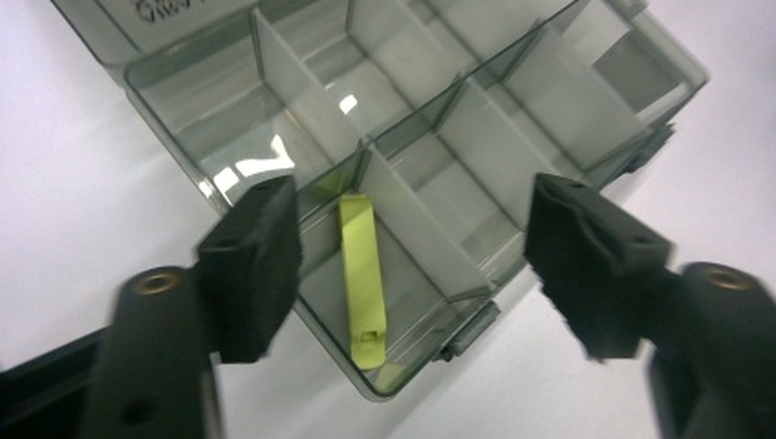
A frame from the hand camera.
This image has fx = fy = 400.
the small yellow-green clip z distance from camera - 6 in
